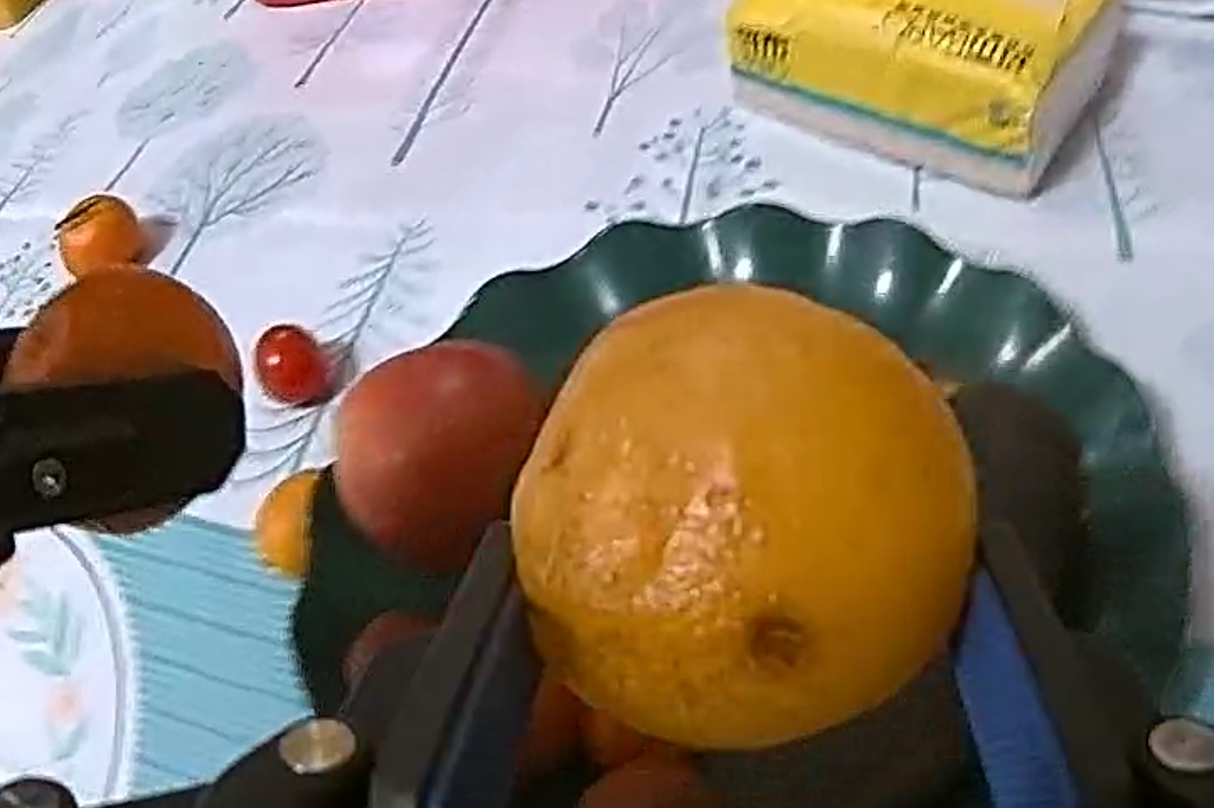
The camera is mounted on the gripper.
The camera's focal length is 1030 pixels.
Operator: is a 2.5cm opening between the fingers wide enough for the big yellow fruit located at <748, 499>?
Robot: No
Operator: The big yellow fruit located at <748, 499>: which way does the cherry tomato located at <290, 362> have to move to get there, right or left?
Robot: Right
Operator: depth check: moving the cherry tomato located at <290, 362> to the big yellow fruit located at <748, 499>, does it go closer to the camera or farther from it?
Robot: Closer
